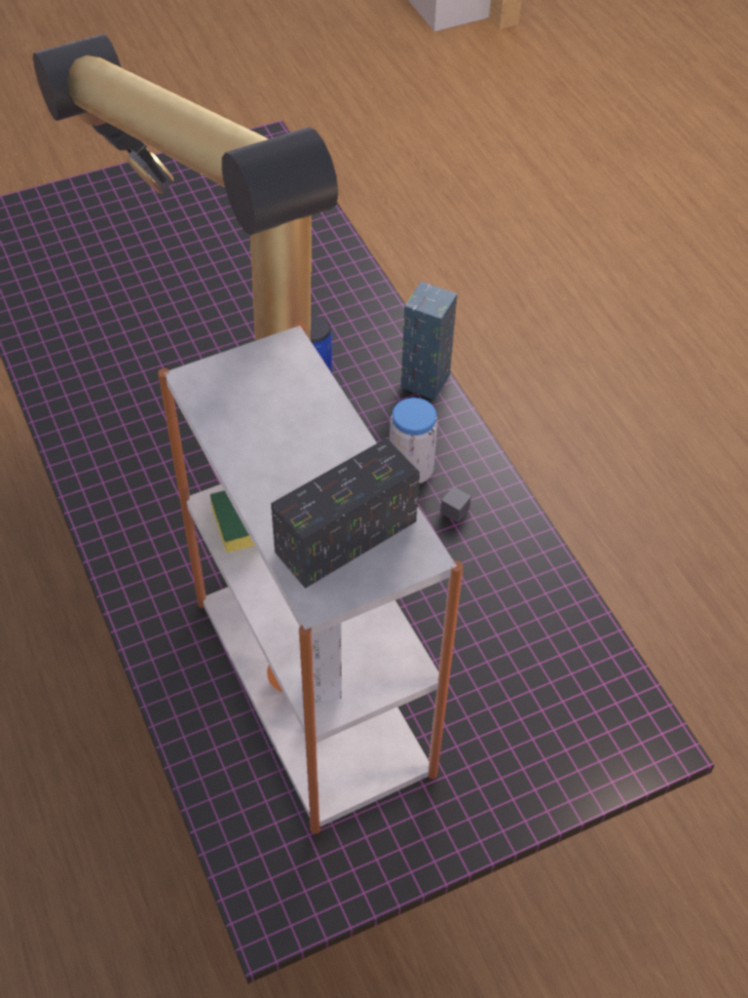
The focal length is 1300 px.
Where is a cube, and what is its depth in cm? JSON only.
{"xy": [455, 504], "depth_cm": 220.8}
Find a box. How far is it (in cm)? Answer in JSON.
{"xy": [428, 339], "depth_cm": 228.6}
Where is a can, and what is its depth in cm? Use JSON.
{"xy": [149, 173], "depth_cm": 222.1}
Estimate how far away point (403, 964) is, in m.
2.41
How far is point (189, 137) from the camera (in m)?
1.71
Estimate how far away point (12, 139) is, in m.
3.85
